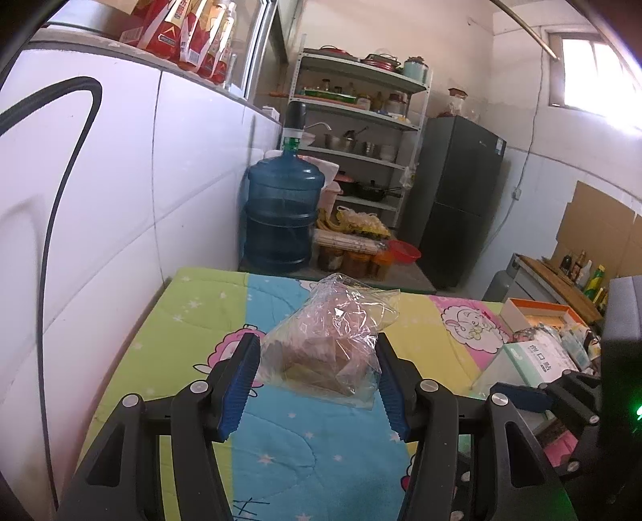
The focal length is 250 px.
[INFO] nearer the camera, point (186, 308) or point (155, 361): point (155, 361)
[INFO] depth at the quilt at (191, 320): 9 inches
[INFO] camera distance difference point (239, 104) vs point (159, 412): 17 inches
